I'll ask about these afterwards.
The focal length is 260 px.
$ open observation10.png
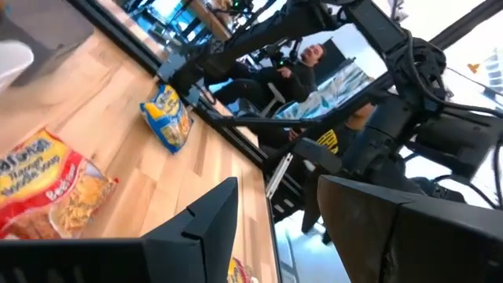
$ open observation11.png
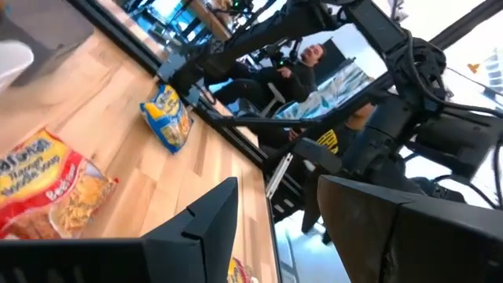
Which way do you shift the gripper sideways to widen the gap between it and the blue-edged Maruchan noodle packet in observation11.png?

right

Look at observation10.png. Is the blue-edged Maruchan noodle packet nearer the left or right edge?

left

